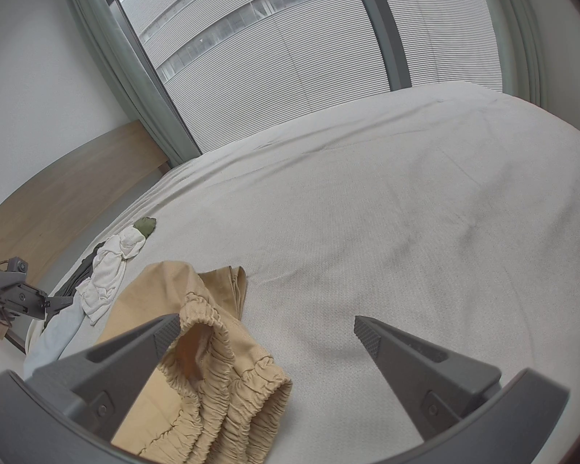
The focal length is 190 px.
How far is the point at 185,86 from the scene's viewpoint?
0.926 meters

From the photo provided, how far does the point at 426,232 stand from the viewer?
162 mm

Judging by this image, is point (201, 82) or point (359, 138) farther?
point (201, 82)

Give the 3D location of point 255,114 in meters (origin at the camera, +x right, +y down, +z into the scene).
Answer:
(-0.202, -0.730, 1.041)

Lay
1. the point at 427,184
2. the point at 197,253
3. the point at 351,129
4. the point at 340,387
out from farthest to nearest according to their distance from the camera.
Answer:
the point at 351,129
the point at 197,253
the point at 427,184
the point at 340,387

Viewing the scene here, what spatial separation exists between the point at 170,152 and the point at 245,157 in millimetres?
972

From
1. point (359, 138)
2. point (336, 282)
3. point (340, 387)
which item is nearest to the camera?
point (340, 387)

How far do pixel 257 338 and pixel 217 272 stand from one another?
81mm

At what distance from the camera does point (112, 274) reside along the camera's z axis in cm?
29.8

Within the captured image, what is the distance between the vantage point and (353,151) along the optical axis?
1.115ft

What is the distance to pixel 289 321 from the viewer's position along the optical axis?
149 mm

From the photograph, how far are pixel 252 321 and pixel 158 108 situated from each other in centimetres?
139.5

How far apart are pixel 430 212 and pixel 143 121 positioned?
1560mm

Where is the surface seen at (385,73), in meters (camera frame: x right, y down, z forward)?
(0.559, -0.863, 0.802)

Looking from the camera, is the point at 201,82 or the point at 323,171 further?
the point at 201,82

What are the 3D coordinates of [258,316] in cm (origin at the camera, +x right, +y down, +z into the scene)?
(-2.8, 7.7, 16.2)

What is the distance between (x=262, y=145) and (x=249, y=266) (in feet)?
1.783

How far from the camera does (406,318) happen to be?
0.384ft

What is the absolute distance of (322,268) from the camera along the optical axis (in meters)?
0.177

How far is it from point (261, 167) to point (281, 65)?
2.841 ft

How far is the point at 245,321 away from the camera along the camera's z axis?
16.2cm

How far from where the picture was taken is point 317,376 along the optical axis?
0.362ft

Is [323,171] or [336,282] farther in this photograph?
[323,171]
